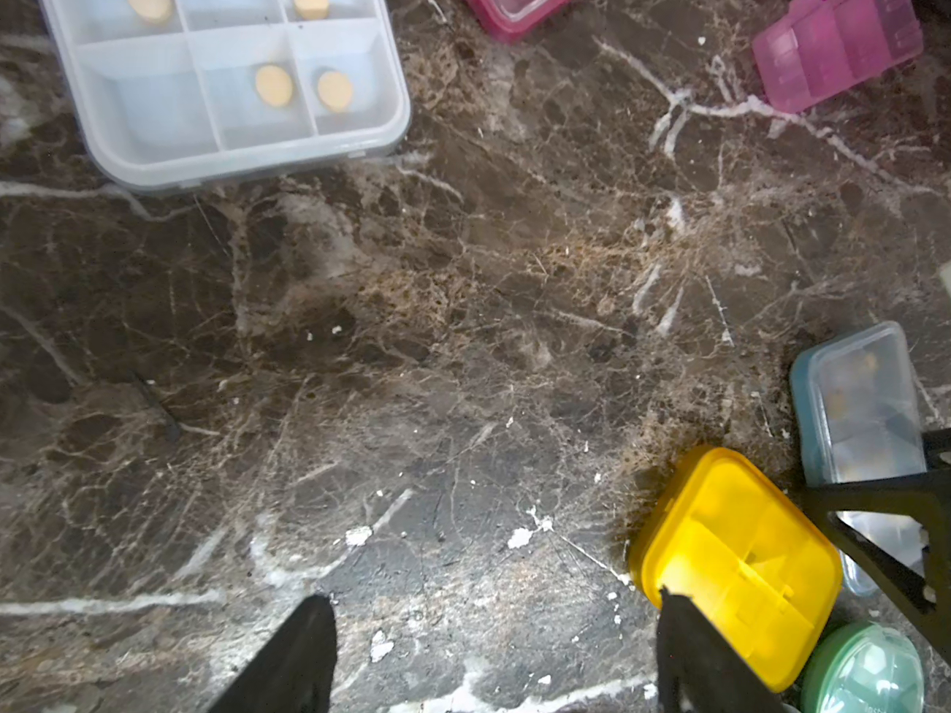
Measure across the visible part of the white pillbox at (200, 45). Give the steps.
True size ~ 9.5 cm
Opposite edges: (62, 70), (388, 12)
Apparent size = sqrt((388 - 62)**2 + (70 - 12)**2) = 331 px
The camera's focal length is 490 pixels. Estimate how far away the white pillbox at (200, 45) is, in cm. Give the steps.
Distance from the camera = focal length * true size / apparent size = 490 * 9.5 / 331 = 14.1 cm
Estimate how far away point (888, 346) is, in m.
0.244
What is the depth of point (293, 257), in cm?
17.0
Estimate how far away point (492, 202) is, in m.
0.193
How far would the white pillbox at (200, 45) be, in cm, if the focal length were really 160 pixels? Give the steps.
Distance from the camera = focal length * true size / apparent size = 160 * 9.5 / 331 = 4.6 cm
